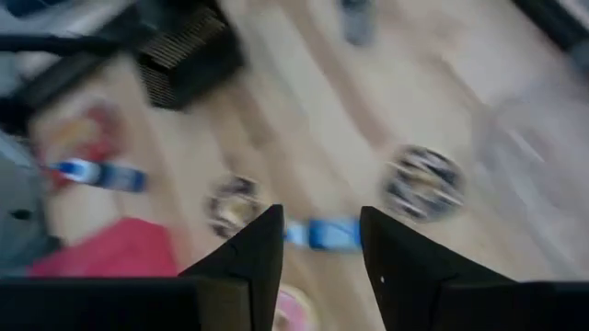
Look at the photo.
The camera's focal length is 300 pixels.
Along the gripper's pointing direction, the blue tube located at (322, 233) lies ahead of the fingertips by 18 centimeters.
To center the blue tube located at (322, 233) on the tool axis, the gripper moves 2 centimeters to the right and 13 centimeters down.
